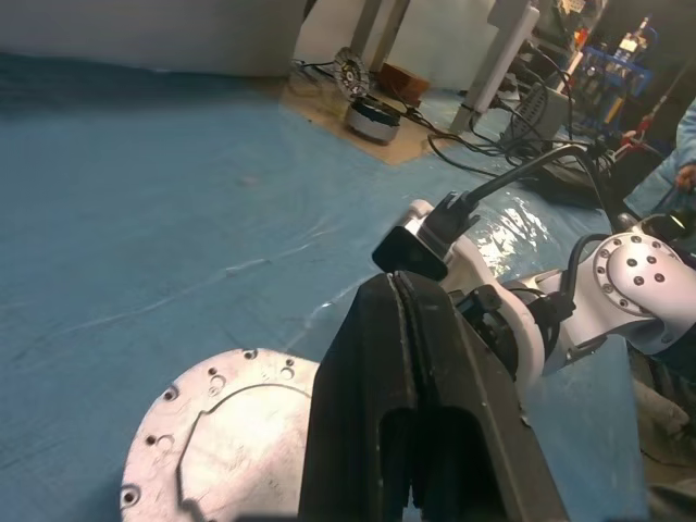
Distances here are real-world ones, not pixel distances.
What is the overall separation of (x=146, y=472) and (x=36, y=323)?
0.410 feet

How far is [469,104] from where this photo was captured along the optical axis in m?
0.88

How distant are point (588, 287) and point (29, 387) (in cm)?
29.4

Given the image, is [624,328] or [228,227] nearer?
[624,328]

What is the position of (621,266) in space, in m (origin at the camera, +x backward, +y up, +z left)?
(-0.247, -0.003, -0.156)

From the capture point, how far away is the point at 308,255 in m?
0.37

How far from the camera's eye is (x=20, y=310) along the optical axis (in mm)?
221

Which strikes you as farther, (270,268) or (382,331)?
(270,268)

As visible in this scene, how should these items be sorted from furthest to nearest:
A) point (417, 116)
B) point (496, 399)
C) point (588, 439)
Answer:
point (417, 116)
point (588, 439)
point (496, 399)

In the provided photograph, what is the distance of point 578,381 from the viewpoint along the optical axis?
0.34 meters

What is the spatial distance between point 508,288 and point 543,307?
21 mm

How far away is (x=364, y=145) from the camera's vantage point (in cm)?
67.8

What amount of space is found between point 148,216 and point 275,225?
0.348 ft

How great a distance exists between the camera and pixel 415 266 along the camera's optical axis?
0.23 m

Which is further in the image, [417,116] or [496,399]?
[417,116]

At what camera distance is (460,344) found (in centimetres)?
6.9

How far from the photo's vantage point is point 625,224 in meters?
0.27

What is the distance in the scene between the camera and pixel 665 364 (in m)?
0.27

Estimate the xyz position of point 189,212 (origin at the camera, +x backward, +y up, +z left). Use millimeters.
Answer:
(-360, 42, 136)

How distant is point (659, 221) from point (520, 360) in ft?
0.45

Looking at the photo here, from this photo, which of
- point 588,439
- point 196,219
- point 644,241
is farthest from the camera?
point 196,219

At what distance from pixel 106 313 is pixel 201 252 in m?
0.09

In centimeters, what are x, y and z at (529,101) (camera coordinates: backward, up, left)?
(-93.2, 35.0, -38.6)
